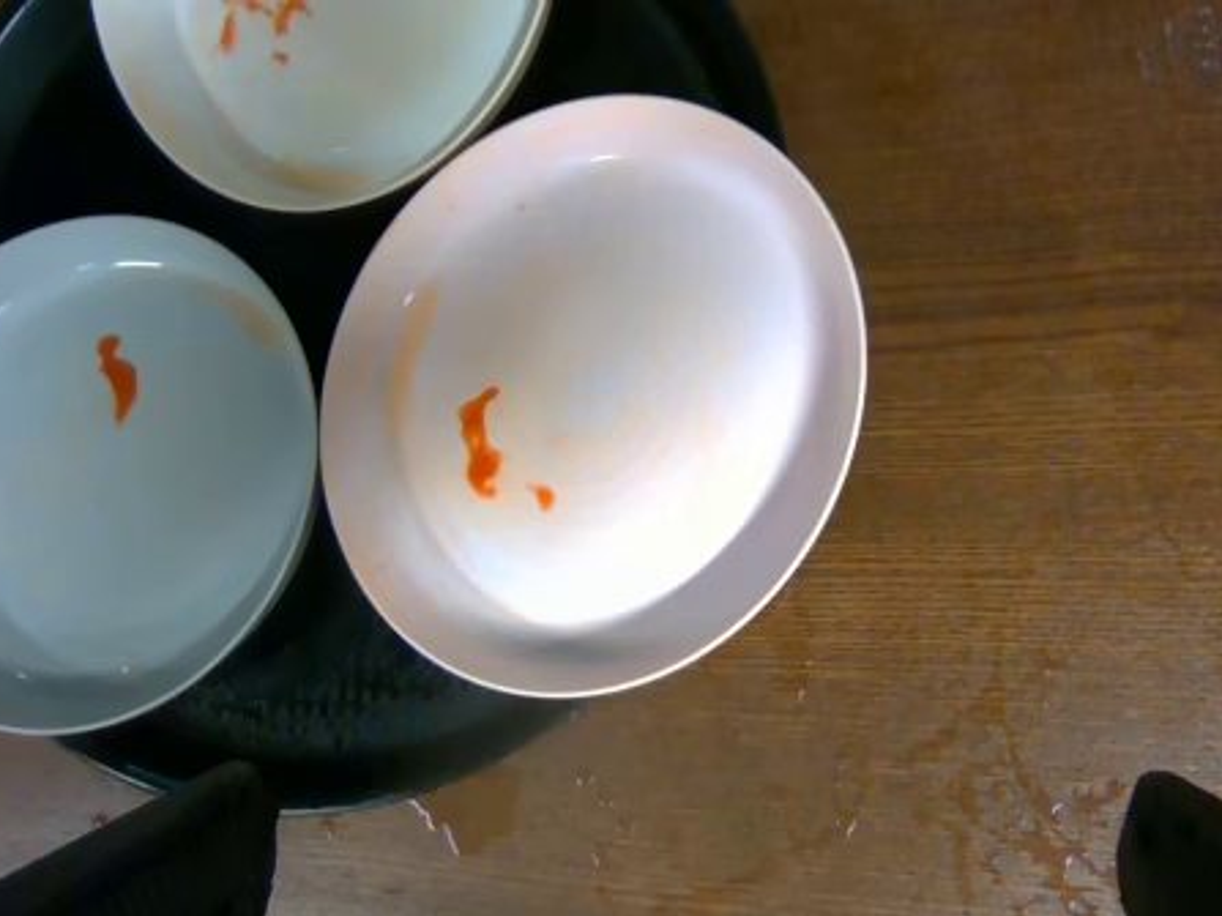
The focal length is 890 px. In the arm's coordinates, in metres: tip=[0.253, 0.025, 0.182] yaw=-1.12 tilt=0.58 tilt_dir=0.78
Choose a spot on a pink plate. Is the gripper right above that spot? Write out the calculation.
Pink plate: pixel (605, 384)
Spot straight below the gripper: (818, 670)
Offset right in the picture ≈ -0.069 m
Offset up in the picture ≈ 0.092 m
Picture right, in the arm's axes = (cos(yaw), sin(yaw)) = (cos(-1.12), sin(-1.12)) = (0.436, -0.900)
Picture up, in the arm's axes = (-sin(yaw), cos(yaw)) = (0.900, 0.436)
Move = offset right × picture right + offset up × picture up = -0.069 × (0.436, -0.900) + 0.092 × (0.900, 0.436) = (0.053, 0.102) m
Goal = tip + move = (0.253, 0.025) + (0.053, 0.102) = (0.306, 0.127) m
Length of the move = √(0.053² + 0.102²) = 0.115 m
Lined up (within 0.02 m)? 0.115 ≥ 0.02, so no
